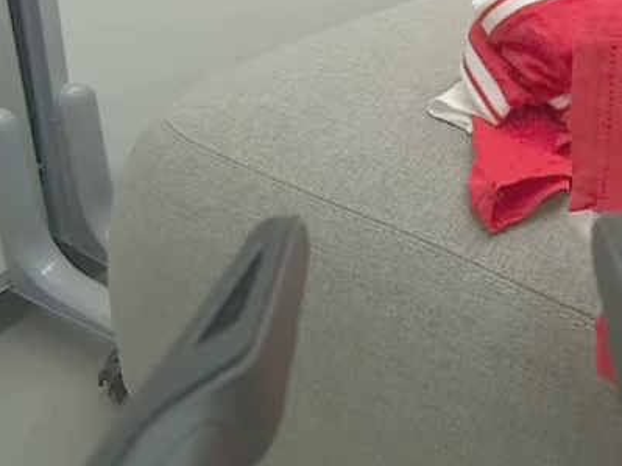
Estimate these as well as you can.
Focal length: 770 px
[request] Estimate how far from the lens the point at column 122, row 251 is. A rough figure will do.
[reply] The point at column 122, row 251 sits 0.54 metres from the camera.
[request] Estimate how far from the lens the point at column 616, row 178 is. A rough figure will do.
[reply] The point at column 616, row 178 sits 0.23 metres from the camera.
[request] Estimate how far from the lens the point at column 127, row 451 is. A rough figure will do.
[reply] The point at column 127, row 451 sits 0.08 metres from the camera.
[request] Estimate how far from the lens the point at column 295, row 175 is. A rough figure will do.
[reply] The point at column 295, row 175 sits 0.44 metres from the camera.
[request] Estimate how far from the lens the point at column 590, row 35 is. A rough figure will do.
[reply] The point at column 590, row 35 sits 0.24 metres from the camera.
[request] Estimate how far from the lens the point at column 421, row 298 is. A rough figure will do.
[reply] The point at column 421, row 298 sits 0.38 metres from the camera.
